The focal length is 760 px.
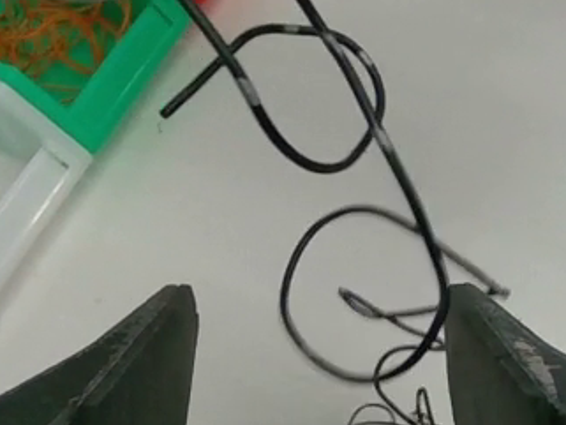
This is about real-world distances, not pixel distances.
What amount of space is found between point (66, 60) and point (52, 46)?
1.7 cm

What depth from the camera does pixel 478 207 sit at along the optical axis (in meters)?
0.456

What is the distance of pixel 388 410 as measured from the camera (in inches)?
15.92

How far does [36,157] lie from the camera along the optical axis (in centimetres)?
45.1

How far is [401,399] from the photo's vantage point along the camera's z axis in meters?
0.406

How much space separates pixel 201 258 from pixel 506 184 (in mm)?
191

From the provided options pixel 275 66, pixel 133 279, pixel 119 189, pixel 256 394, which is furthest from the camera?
pixel 275 66

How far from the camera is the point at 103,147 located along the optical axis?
47.6 centimetres

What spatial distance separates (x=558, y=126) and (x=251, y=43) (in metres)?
0.215

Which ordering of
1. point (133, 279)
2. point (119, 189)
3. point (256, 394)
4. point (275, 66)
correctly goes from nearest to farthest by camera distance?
point (256, 394)
point (133, 279)
point (119, 189)
point (275, 66)

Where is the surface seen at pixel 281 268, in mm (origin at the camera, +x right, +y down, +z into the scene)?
(0, 33, 451)

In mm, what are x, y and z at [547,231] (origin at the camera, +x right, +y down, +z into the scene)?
(157, 11, 443)

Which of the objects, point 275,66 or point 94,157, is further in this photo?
point 275,66

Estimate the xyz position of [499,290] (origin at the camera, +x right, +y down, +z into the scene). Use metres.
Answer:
(0.124, 0.044, 0.429)

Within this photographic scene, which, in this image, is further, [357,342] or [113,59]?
[113,59]

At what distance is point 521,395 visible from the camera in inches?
3.47

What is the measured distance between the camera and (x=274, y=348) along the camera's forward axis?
428 millimetres

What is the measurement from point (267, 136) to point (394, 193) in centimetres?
9.1

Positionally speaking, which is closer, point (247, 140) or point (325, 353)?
point (325, 353)

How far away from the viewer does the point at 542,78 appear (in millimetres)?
496

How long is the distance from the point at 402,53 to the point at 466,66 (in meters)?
0.044

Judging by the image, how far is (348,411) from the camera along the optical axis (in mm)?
407

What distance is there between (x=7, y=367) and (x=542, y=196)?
32.7 centimetres
